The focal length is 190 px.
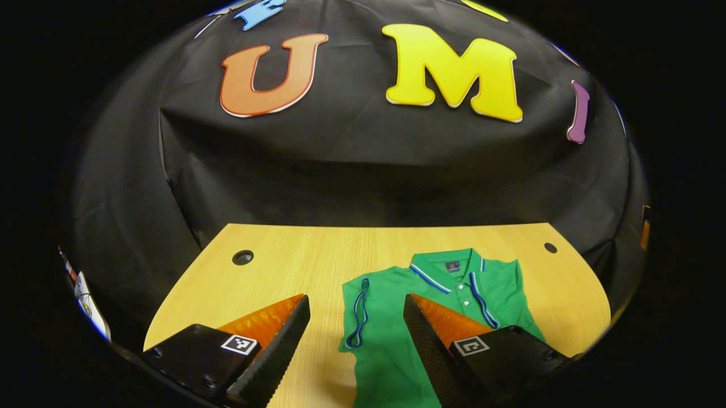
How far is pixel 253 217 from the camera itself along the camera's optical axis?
1.411ft

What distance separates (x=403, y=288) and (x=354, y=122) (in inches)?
13.40

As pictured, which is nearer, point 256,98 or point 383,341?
point 383,341

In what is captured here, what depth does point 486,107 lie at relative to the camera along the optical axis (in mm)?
249

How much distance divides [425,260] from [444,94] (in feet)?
1.19

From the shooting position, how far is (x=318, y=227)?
0.42 m

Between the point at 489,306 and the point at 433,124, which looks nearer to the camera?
the point at 489,306

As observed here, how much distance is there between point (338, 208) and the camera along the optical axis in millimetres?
407

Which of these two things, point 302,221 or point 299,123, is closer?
point 299,123

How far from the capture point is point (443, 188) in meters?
0.37

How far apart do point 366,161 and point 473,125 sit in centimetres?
23.9

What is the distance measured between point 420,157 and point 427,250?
0.711 ft

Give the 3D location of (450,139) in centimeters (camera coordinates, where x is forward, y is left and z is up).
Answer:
(30.4, -17.2, 14.9)

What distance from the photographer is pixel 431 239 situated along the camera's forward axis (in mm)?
379

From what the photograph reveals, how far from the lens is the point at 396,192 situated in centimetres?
38.1

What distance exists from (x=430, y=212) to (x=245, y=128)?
47.3 cm

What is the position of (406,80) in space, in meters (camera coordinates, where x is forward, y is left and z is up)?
(0.244, -0.079, 0.255)

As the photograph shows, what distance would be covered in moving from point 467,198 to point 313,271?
1.255 ft

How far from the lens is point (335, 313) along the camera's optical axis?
23.6 centimetres

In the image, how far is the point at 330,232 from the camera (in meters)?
0.41

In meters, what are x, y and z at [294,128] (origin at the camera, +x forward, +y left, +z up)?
(0.302, 0.129, 0.170)
